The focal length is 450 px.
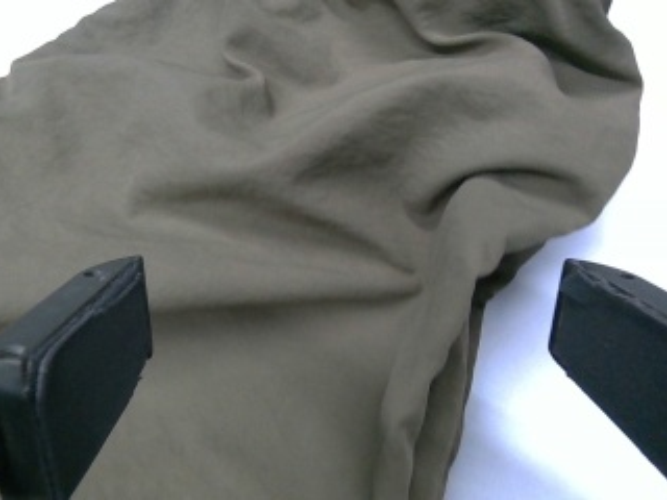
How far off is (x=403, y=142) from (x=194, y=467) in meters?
0.130

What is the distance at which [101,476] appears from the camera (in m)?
0.137

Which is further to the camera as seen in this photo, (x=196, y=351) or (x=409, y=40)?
(x=409, y=40)

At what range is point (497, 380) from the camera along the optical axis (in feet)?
0.471

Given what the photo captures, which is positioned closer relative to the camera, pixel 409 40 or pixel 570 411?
pixel 570 411

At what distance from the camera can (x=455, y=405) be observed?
120 mm

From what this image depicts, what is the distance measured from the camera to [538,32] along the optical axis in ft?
0.606

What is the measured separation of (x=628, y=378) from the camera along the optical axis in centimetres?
7.6

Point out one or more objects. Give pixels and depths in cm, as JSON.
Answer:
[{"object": "garment", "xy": [576, 153], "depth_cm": 15.6}]

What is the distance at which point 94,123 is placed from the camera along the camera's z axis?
0.658ft

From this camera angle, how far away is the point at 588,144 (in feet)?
0.520

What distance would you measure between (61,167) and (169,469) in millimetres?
140

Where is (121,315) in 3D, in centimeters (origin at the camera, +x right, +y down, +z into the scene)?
(-3.6, 1.1, 7.5)

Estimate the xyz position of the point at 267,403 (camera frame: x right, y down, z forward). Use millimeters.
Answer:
(-21, 49, 144)

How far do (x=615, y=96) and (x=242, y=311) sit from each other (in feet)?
0.529

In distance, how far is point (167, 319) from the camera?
0.162 meters

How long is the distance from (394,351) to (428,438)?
0.109 ft

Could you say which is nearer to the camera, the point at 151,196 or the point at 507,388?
the point at 507,388
